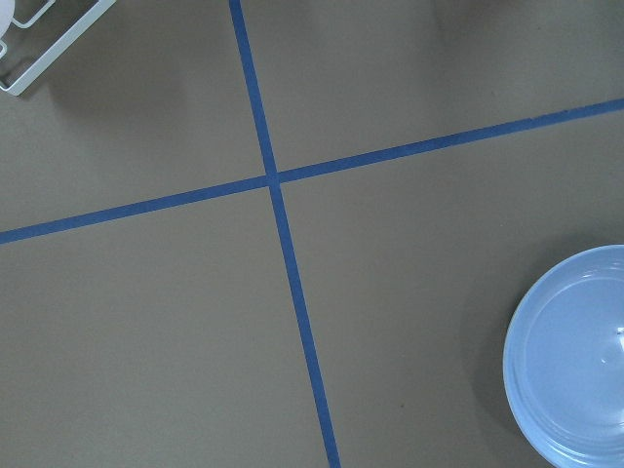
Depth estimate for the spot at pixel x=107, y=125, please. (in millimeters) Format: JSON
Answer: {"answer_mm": 404}
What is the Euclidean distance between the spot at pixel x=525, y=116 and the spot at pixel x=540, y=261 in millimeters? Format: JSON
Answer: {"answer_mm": 131}
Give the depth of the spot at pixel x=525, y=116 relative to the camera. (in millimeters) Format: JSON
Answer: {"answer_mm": 406}
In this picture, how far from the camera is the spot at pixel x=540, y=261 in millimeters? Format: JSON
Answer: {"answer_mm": 407}
